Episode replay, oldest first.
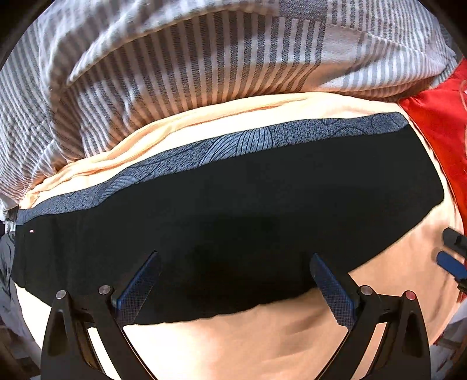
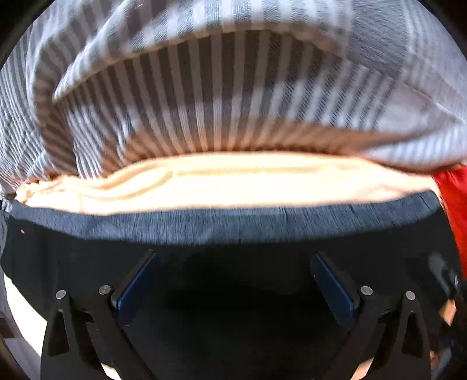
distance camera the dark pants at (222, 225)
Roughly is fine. 0.16 meters
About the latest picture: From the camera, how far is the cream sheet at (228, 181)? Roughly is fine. 0.18 meters
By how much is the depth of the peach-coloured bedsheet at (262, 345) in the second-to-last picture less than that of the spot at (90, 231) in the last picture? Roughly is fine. 0.05 meters
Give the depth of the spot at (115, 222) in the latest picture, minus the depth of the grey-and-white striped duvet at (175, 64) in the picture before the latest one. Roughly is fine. 0.04 meters
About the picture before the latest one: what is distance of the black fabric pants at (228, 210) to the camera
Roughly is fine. 0.15 meters
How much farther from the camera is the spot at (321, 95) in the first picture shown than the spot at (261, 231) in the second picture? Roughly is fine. 0.04 meters
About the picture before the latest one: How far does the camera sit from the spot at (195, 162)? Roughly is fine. 0.17 meters
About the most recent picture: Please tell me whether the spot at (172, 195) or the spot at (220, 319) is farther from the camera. the spot at (172, 195)
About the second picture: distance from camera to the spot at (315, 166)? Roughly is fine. 0.17 meters
